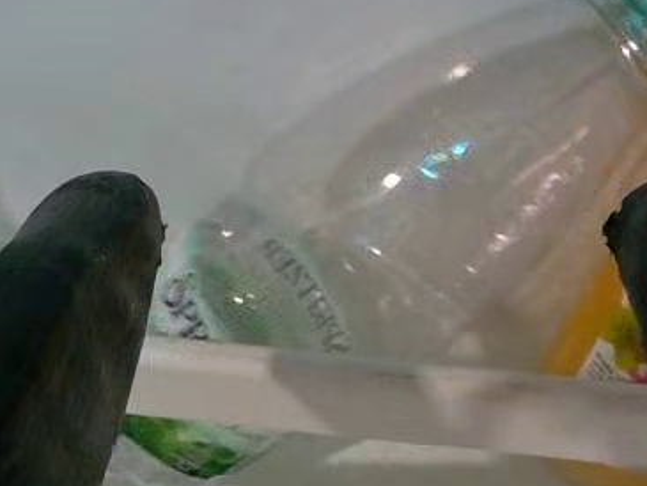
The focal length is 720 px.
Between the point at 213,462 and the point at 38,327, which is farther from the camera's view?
the point at 213,462

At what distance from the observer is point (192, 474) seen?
0.178 metres

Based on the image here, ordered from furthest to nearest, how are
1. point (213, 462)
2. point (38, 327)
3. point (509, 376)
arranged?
point (213, 462) → point (509, 376) → point (38, 327)

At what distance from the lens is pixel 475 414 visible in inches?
4.53

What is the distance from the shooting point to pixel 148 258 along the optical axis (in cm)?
9.5

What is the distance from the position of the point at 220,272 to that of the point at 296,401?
0.134 feet

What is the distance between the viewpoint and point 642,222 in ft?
0.309

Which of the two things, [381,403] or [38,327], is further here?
[381,403]

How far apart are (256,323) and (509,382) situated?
2.36 inches

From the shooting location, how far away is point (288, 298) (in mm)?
152

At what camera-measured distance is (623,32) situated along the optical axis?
136 mm

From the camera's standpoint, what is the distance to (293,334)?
153mm

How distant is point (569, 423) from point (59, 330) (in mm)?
80

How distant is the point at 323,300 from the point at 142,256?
0.213 ft

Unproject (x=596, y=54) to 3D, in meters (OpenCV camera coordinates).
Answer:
(0.055, -0.038, 0.140)

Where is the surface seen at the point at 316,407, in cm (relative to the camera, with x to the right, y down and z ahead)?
(-0.1, 2.8, 12.4)

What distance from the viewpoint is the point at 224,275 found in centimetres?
15.4
